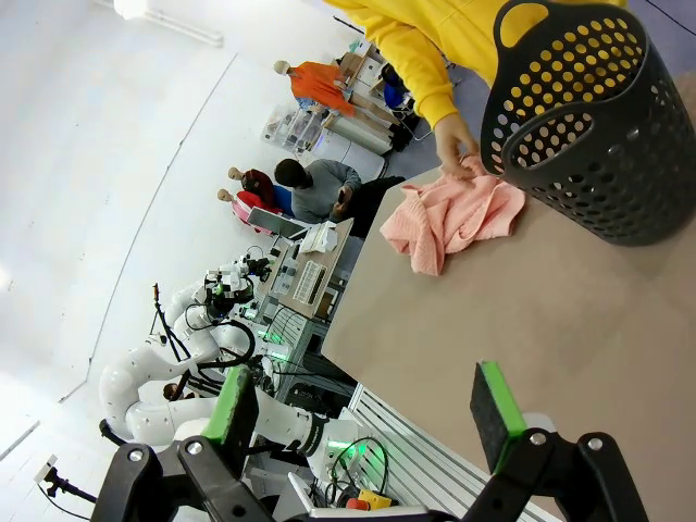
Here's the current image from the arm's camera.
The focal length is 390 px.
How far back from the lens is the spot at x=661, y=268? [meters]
0.34m

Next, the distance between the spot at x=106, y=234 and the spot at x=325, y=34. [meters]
3.39m

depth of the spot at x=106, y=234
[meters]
3.72m

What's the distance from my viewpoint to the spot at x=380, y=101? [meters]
4.14m

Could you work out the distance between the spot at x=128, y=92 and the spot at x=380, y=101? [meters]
2.88m

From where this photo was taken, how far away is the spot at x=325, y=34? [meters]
4.07m

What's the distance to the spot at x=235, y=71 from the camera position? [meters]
4.09m

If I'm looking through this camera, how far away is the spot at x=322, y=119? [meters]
4.35m

